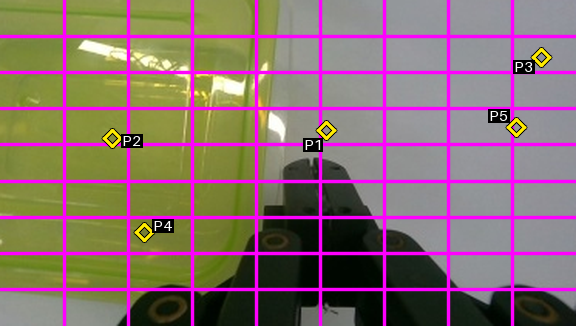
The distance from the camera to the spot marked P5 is 6.6 inches.
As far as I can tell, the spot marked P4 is 6.6 inches from the camera.
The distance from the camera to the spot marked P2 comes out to 6.5 inches.
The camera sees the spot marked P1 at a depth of 6.6 inches.
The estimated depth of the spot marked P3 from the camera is 6.7 inches.
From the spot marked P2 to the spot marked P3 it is 8.6 inches.
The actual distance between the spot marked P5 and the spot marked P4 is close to 7.7 inches.
